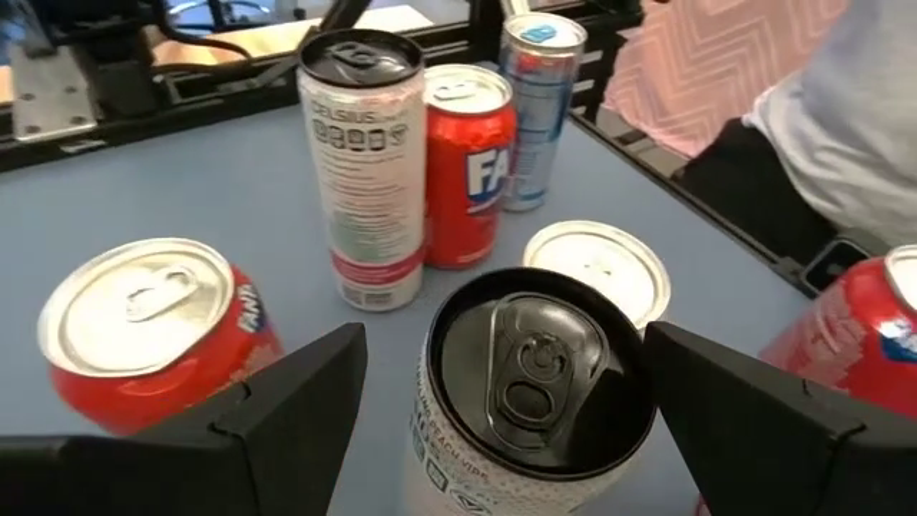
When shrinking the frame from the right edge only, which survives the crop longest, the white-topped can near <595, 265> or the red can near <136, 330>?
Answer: The red can
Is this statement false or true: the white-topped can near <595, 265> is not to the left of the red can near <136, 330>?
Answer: True
